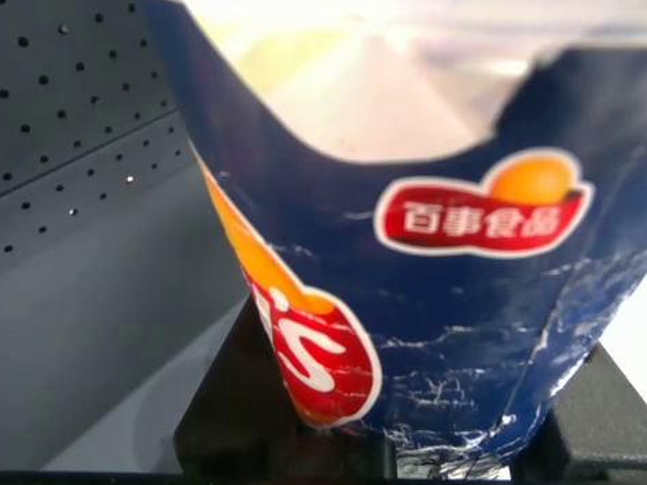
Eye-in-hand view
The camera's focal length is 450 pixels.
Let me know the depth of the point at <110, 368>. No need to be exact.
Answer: 28 centimeters.
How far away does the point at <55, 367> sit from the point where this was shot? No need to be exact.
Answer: 28 centimeters.
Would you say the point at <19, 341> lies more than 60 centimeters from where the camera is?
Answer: Nope.
